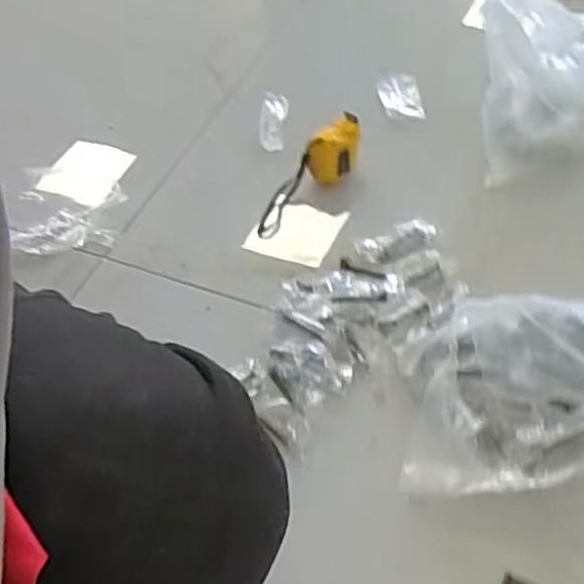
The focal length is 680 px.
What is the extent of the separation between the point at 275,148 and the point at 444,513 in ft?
1.93

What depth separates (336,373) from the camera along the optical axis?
69.1 centimetres

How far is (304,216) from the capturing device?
33.95 inches

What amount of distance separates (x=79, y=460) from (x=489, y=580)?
1.384 ft

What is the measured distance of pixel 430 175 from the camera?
0.90 m

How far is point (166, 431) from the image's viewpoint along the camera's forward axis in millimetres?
264

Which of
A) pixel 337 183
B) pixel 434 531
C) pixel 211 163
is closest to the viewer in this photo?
pixel 434 531

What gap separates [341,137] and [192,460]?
2.151 feet

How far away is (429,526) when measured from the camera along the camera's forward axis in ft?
1.88

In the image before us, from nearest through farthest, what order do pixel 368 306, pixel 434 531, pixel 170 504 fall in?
pixel 170 504 < pixel 434 531 < pixel 368 306

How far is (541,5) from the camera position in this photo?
88.0 cm

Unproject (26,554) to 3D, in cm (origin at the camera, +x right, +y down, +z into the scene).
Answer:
(-9.3, 9.2, 23.4)

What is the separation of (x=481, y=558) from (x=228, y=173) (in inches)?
24.56

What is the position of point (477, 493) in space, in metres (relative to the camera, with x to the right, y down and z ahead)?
(0.163, 0.177, 0.574)

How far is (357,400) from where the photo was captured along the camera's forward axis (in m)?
0.67

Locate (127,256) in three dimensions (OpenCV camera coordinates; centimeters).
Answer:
(-19.9, -4.0, 85.6)

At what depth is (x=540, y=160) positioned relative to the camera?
85.5cm

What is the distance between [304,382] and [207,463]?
1.397ft

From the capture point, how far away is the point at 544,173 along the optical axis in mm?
850

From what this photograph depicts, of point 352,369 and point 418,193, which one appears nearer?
point 352,369

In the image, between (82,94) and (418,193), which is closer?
(418,193)

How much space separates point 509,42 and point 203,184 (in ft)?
1.44
